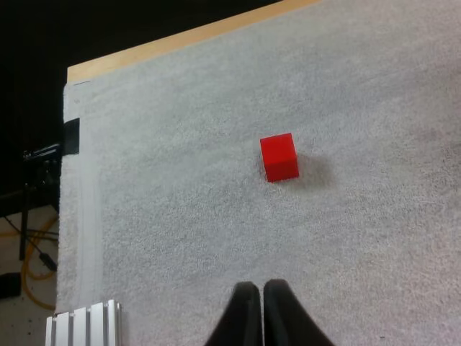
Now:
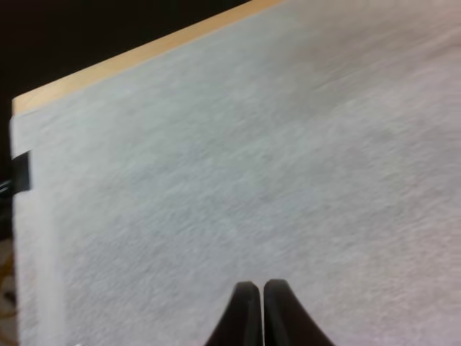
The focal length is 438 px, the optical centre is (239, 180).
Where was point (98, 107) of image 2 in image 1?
[148, 82]
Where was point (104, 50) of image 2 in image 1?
[158, 29]
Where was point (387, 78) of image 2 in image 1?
[436, 79]
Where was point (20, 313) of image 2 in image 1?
[60, 265]
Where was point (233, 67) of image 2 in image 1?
[283, 55]
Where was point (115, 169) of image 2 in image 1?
[160, 142]
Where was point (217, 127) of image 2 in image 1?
[262, 112]
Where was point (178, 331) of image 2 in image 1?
[208, 298]
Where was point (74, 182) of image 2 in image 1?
[120, 150]
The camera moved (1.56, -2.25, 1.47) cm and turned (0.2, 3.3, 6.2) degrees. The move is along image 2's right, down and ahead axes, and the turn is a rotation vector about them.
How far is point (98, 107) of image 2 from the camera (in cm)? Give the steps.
Same point in image 1: (148, 82)
Lens distortion: small
With the camera's turn undone = (148, 82) rotated by (-0.2, -3.3, -6.2) degrees = (111, 94)
Disparity in x = 111 - 98 = 13 px
Pixels from centre = 111 - 239 = -128 px
Depth = (focal length · move right - pixels from centre · move ahead) / disparity = (438 · 1.56 - (-128) · 1.47) / 13 = (683.28 - (-188.16)) / 13 = 871.44 / 13 = 67.0 cm
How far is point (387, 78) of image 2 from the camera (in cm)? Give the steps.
Same point in image 1: (436, 79)
Lens distortion: small
With the camera's turn undone = (436, 79) rotated by (-0.2, -3.3, -6.2) degrees = (395, 64)
Disparity in y = 64 - 78 = -14 px
Pixels from centre = 64 - 180 = -116 px
Depth = (focal length · move down - pixels from centre · move ahead) / disparity = (438 · (-2.25) - (-116) · 1.47) / (-14) = (-985.5 - (-170.52)) / (-14) = -814.98 / (-14) = 58.2 cm
